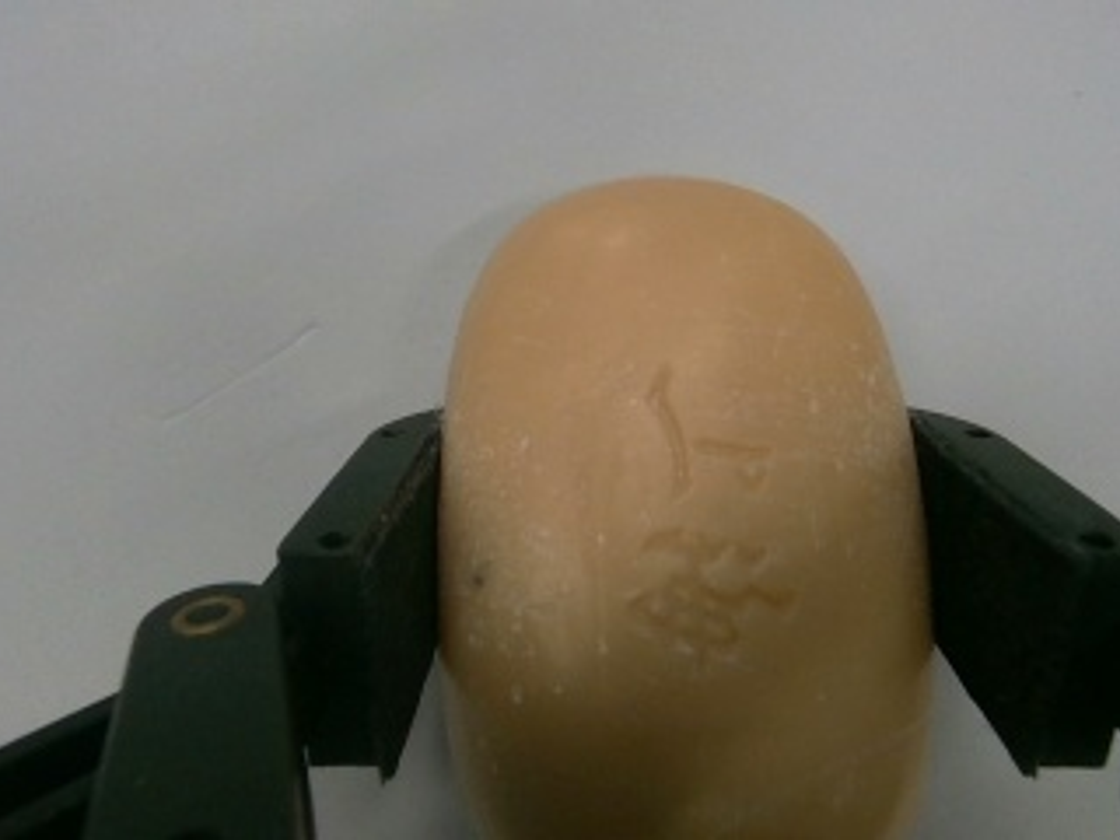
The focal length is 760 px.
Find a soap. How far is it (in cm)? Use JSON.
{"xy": [684, 575], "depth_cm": 6.9}
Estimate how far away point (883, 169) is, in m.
0.121
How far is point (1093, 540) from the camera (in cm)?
6.8
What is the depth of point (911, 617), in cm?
7.8
